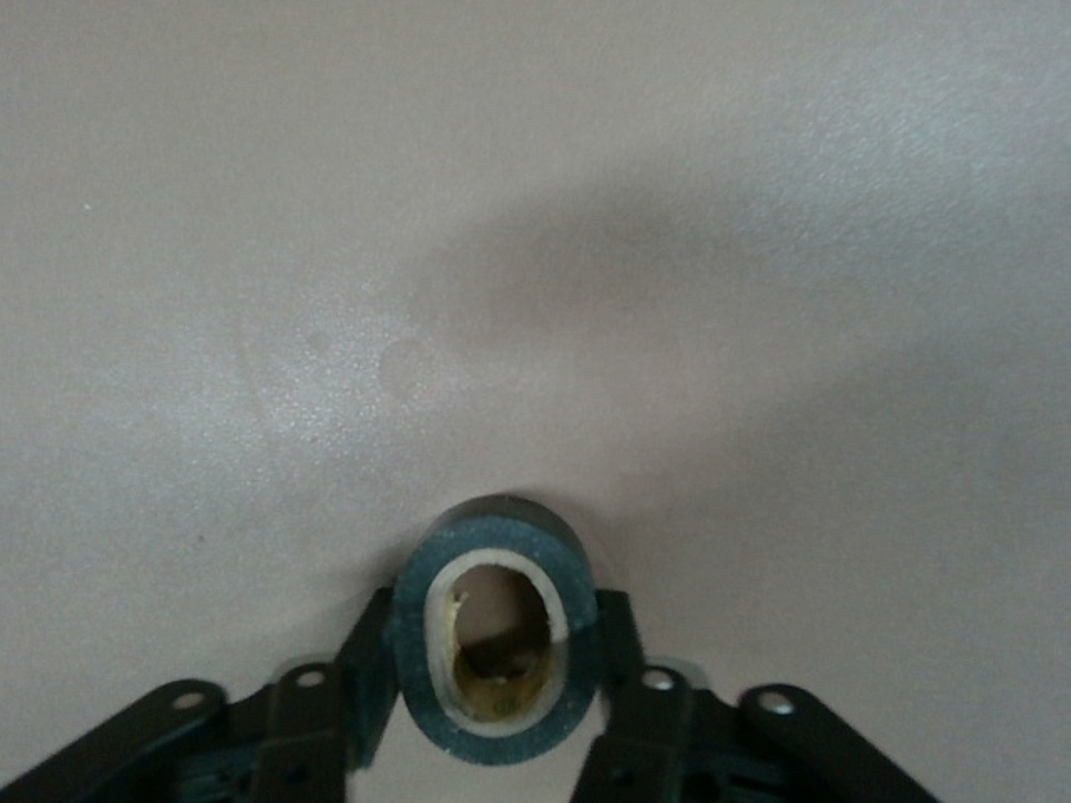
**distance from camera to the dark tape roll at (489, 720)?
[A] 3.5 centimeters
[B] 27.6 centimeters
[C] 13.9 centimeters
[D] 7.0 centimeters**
[C] 13.9 centimeters

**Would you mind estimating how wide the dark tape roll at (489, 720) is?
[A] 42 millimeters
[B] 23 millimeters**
[A] 42 millimeters

